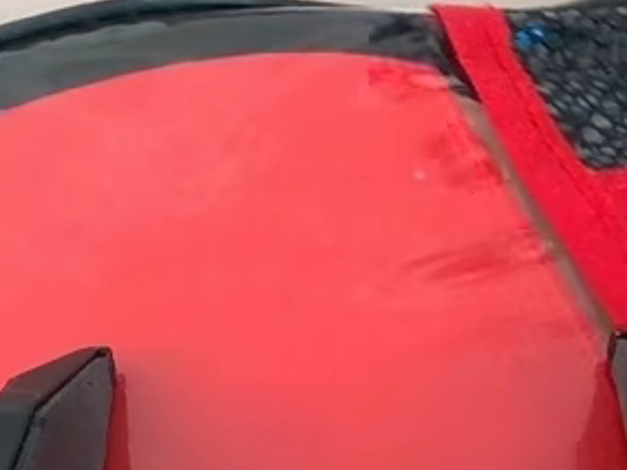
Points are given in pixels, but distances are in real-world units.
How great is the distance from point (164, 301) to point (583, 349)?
64 millimetres

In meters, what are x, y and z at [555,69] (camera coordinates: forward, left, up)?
(0.161, -0.043, 0.029)

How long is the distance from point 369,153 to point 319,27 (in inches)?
1.28

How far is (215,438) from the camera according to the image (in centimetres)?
12.2

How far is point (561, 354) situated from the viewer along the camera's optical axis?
5.05 inches

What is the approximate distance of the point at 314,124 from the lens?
0.516 feet

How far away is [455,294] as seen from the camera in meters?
0.136

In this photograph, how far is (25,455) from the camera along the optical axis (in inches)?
3.47

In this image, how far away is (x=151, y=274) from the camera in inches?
5.45

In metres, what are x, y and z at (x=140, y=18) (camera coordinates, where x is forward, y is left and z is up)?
(0.174, 0.034, 0.041)

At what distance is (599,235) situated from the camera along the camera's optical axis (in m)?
0.137

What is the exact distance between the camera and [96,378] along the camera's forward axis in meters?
0.116

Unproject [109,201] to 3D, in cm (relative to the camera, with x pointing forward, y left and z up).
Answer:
(14.7, 3.4, 0.5)

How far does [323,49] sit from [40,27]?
0.054 m

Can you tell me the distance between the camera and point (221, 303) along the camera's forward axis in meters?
0.135

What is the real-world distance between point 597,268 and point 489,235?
0.058ft

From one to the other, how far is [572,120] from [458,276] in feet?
0.122
